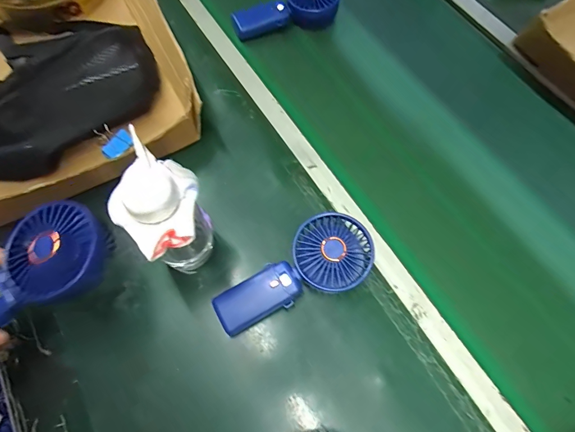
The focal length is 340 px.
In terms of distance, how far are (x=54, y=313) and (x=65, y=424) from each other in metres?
0.110

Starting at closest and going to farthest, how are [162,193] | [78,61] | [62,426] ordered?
[162,193]
[62,426]
[78,61]

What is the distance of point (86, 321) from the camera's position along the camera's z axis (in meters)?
0.367

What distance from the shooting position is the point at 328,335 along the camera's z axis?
0.382 m

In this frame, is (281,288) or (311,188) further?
(311,188)

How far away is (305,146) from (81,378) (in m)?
0.379

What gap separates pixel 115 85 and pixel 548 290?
2.114 ft

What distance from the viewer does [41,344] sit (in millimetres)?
359

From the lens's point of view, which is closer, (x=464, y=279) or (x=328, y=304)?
(x=328, y=304)

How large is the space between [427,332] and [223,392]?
0.770 feet

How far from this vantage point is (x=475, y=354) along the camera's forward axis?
1.550 feet

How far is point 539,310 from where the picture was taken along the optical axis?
459 mm

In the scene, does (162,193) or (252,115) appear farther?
(252,115)

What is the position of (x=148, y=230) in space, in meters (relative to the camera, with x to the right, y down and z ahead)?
(-0.117, 0.012, 0.285)

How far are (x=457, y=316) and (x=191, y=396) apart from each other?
1.242ft

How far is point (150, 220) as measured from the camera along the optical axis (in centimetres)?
28.2

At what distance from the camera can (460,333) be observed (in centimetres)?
48.6

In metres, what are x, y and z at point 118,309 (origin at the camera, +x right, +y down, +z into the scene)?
(-0.188, 0.104, 0.377)

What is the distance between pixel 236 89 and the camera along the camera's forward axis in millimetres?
504

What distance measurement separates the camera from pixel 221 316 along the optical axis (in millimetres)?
357

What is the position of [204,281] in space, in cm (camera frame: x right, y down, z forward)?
(-9.9, 7.8, 40.2)

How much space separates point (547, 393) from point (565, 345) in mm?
65

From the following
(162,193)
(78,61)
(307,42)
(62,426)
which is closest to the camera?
(162,193)
